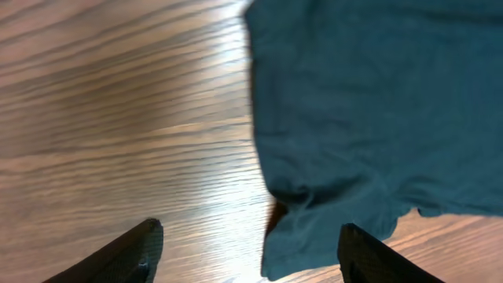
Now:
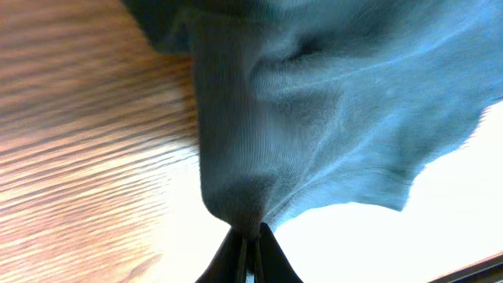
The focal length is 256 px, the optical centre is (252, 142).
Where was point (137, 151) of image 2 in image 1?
[247, 223]
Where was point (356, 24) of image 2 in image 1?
[336, 183]
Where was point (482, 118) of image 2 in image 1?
[397, 223]
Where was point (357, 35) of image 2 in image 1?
[336, 187]
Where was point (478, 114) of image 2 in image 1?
[395, 221]
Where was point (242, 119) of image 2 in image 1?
[290, 214]
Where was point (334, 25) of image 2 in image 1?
[328, 183]
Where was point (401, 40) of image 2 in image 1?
[353, 190]
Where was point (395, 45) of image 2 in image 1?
[351, 192]
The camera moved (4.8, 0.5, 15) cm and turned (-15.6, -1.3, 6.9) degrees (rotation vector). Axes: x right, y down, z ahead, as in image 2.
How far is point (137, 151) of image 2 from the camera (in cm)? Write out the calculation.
Match in image 1: (247, 223)
Lens distortion: small
Corrected for the turn = (247, 223) rotated by (15.6, 1.3, -6.9) degrees = (258, 151)
Shift in x = 258 - 137 = 121 px
Pixels from centre = 258 - 252 = 6 px
Depth = (focal length · move right - pixels from centre · move ahead) / shift = (256 · 4.8 - 6 · 15) / 121 = (1228.8 - 90) / 121 = 1138.8 / 121 = 9.4 cm
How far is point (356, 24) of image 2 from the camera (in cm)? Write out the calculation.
Match in image 1: (336, 183)
Lens distortion: small
Corrected for the turn = (336, 183) rotated by (15.6, 1.3, -6.9) degrees = (343, 102)
Shift in y = 102 - 24 = 78 px
Pixels from centre = 102 - 142 = -40 px
Depth = (focal length · move down - pixels from centre · move ahead) / shift = (256 · 0.5 - (-40) · 15) / 78 = (128 - (-600)) / 78 = 728 / 78 = 9.3 cm
